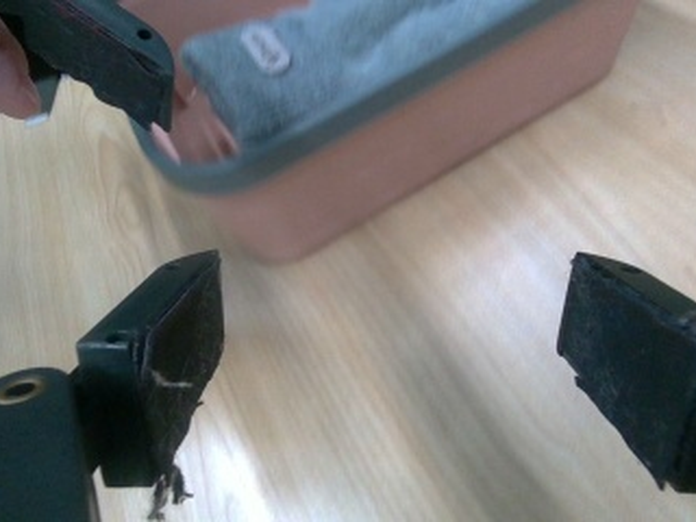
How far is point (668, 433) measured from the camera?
0.231ft

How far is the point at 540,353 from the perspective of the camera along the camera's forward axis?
208mm

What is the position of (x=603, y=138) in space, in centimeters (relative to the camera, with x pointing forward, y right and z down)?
(25.7, 13.9, -6.7)

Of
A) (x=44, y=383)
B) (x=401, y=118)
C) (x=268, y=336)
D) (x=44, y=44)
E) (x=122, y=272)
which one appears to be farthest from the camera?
(x=122, y=272)

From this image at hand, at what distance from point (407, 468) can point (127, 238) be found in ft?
0.685

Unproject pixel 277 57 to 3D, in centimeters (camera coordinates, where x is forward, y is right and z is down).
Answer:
(23.2, -3.5, -10.0)

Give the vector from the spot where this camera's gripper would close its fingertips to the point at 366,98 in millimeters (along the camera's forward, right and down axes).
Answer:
(69, -1, -69)

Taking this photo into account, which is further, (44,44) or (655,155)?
(655,155)

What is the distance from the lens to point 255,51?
233 millimetres

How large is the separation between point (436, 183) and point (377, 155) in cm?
5.9

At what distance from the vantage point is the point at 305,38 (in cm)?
24.0

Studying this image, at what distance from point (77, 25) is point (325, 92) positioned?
0.438 ft

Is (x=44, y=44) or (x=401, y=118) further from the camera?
(x=401, y=118)

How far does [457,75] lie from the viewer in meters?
0.202

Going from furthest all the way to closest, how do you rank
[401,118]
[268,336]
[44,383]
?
[268,336], [401,118], [44,383]

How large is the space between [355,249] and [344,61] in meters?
0.095

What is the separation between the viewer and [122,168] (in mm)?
317

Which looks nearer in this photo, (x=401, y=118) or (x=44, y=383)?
(x=44, y=383)

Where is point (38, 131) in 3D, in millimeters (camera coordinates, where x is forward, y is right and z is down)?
(356, -236, -99)

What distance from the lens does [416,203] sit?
0.259 metres

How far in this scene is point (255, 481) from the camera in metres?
0.205

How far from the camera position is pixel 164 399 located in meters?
0.070

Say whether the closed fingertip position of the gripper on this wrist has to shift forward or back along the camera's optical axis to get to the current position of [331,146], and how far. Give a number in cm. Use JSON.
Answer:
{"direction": "forward", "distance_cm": 8.3}

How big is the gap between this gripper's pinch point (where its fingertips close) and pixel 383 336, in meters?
0.117

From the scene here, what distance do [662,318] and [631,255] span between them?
6.82 inches

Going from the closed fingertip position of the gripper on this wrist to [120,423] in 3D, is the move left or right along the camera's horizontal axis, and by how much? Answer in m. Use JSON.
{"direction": "left", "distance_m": 0.039}
